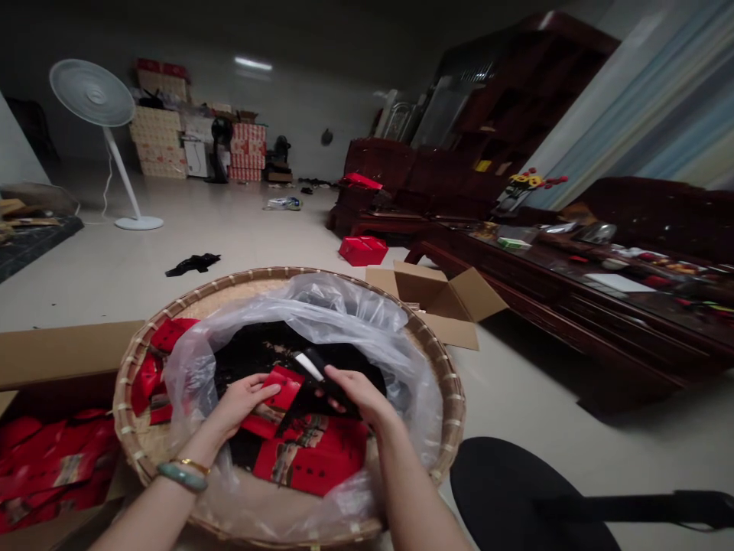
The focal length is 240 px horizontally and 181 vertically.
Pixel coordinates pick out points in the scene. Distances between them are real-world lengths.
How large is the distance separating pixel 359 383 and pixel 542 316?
1.31 meters

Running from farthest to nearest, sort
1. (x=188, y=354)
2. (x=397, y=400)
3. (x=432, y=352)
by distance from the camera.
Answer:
1. (x=432, y=352)
2. (x=397, y=400)
3. (x=188, y=354)

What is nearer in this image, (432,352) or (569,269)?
(432,352)

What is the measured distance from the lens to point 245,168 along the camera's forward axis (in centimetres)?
411.2

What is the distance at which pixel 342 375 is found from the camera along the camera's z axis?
0.39 m

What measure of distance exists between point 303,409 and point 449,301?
106.3 cm

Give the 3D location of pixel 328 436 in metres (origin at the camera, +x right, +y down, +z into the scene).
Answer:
(-0.065, 0.357, 0.397)

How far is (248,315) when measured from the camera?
40.1 centimetres

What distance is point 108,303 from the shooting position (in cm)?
95.7

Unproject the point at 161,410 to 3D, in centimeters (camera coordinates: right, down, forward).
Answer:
(-36.4, 32.5, 35.4)

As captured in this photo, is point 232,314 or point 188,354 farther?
point 232,314

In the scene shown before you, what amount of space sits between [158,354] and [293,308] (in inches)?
11.99

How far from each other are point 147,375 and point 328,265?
1.46 metres

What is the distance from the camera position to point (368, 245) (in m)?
1.90

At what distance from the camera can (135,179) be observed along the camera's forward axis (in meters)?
3.23

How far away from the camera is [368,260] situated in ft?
6.32

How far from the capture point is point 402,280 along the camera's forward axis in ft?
6.28

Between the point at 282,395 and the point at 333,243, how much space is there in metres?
1.91

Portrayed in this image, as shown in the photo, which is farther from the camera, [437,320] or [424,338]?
[437,320]

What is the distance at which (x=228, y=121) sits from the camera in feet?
10.76

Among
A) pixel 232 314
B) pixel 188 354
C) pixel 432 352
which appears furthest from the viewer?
pixel 432 352

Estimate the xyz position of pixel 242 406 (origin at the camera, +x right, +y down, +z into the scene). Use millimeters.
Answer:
(-184, 262, 325)

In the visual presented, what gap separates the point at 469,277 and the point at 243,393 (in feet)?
3.85
